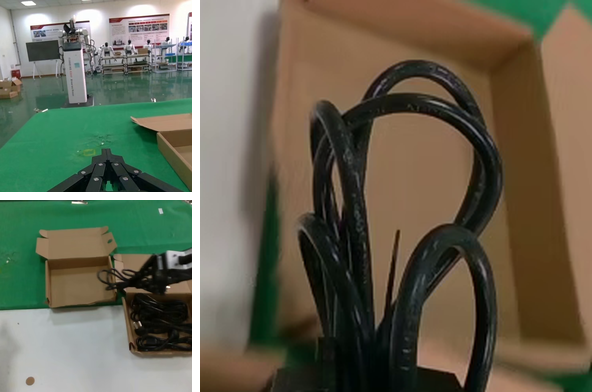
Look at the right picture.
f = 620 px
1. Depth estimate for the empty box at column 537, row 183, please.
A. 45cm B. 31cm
A
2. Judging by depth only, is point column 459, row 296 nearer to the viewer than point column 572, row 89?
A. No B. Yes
B
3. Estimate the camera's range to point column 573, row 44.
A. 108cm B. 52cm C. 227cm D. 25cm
B
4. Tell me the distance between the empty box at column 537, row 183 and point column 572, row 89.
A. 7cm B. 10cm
B
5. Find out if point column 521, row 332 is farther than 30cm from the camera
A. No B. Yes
B
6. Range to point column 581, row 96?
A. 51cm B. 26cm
A
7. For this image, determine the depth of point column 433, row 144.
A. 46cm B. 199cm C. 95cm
A
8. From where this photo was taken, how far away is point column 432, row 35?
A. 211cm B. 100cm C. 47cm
C
